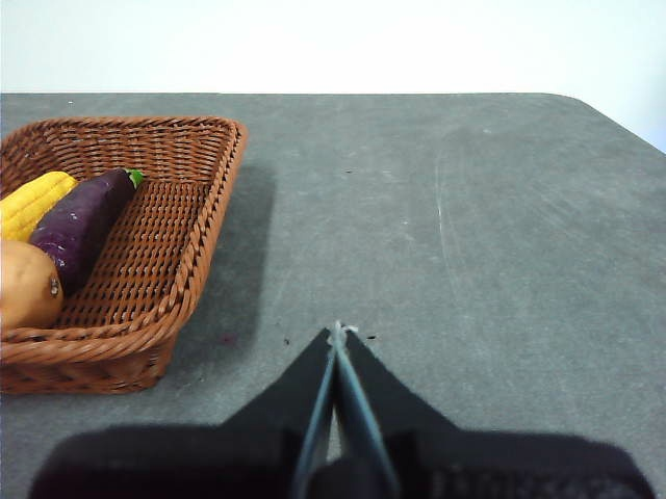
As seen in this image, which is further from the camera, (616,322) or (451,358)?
(616,322)

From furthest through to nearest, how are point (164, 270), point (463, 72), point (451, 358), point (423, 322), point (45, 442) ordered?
point (463, 72) → point (164, 270) → point (423, 322) → point (451, 358) → point (45, 442)

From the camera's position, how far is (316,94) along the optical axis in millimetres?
710

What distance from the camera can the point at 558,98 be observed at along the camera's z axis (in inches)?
29.00

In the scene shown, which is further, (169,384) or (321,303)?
(321,303)

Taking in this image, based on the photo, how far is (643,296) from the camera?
32.9cm

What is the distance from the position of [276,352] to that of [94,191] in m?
0.186

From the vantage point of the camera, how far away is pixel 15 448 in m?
0.222

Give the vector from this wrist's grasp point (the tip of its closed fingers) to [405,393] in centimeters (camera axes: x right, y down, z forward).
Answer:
(1.3, 0.3, -4.2)

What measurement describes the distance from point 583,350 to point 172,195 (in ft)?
1.120

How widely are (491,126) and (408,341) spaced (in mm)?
422

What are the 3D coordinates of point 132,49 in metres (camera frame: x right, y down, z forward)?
(-0.292, -0.279, 0.661)

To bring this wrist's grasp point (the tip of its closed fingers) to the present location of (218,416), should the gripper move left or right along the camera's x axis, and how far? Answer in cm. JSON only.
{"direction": "left", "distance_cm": 6.3}

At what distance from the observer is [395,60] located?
690 mm

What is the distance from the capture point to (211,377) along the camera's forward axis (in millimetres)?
262

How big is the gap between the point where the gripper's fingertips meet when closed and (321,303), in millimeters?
183

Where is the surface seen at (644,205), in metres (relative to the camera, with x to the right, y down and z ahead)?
(0.283, -0.040, 0.440)

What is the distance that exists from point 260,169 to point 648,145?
1.531 feet

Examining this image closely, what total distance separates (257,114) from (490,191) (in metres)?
0.331

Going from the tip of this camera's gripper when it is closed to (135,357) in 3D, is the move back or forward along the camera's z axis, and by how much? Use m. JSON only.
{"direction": "forward", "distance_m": 0.090}

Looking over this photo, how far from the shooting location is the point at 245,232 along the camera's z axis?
384mm

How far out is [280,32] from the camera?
2.168 ft

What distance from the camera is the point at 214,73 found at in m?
0.685

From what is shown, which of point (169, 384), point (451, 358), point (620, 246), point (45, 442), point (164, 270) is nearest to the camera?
point (45, 442)

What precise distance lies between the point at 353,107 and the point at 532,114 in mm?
251

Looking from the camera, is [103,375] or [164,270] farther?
[164,270]

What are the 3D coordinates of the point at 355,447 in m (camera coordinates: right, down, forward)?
(0.003, 0.041, 0.098)
